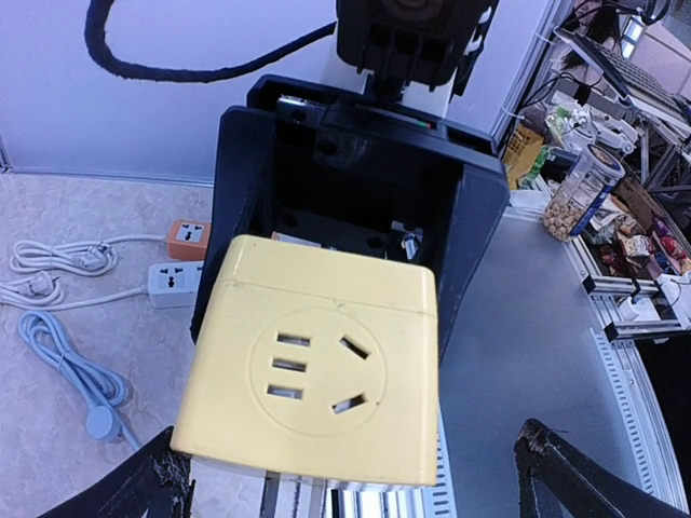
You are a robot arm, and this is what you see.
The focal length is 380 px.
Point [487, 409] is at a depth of 44.9 cm.
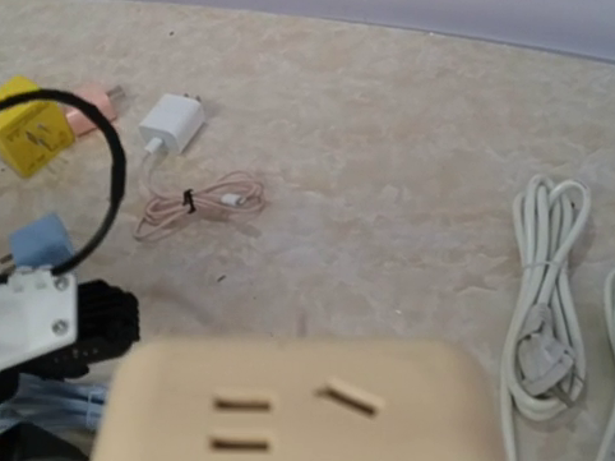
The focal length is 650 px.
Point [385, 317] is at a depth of 42.2 cm.
